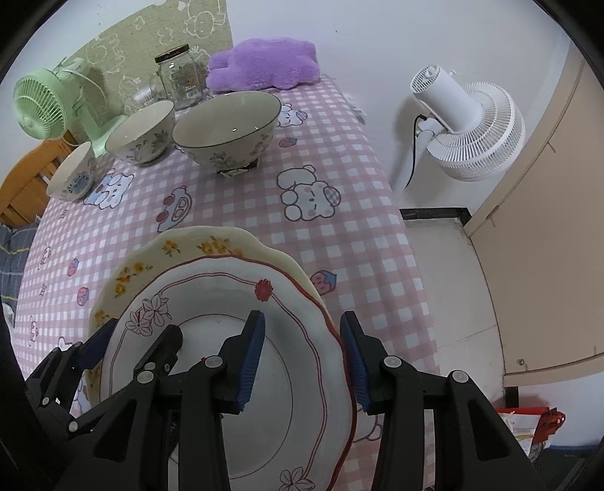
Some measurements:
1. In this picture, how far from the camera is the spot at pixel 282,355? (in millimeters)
About 118 millimeters.
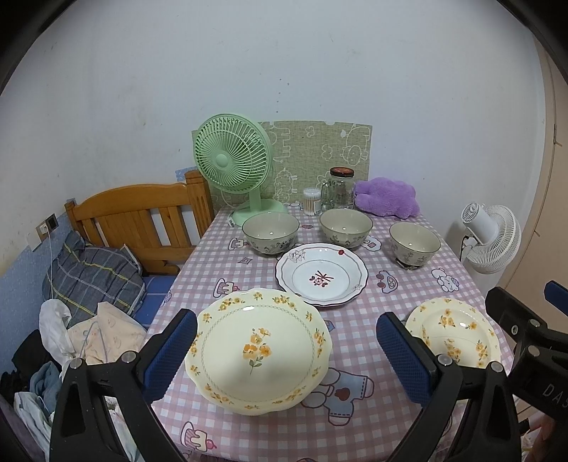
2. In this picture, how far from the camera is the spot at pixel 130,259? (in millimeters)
About 856 millimeters.
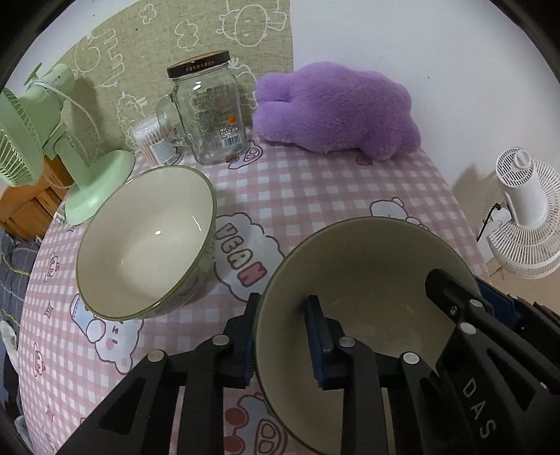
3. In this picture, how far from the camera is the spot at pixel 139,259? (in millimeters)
About 167 millimeters.
